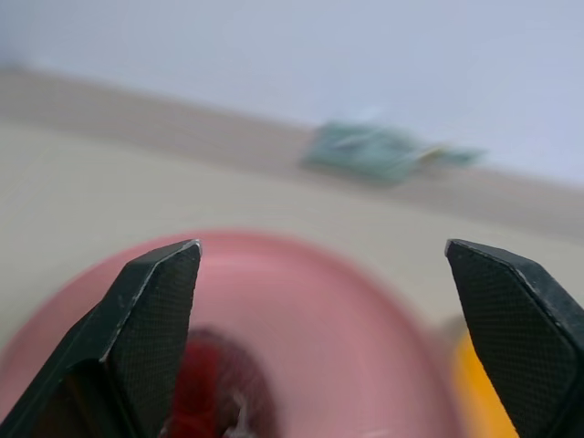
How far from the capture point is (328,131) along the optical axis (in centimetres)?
51.7

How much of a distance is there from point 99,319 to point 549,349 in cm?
7.9

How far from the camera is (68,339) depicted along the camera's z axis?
6.0cm

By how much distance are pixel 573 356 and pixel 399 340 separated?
0.489 feet

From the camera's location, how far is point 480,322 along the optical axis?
0.09 meters

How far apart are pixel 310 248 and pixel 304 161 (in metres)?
0.20

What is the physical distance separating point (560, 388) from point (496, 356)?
18 millimetres

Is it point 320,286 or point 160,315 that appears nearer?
point 160,315

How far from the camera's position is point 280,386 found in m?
0.17

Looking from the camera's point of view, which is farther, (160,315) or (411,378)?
(411,378)

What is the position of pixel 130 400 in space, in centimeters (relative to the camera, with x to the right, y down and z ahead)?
(-2.8, 3.2, 6.2)

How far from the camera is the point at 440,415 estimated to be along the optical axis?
0.529 feet

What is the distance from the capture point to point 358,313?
21.6cm

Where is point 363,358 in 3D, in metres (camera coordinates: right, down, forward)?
(0.038, 0.074, 0.192)

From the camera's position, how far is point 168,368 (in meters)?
0.08

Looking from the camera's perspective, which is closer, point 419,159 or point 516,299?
point 516,299

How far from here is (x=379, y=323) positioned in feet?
0.69
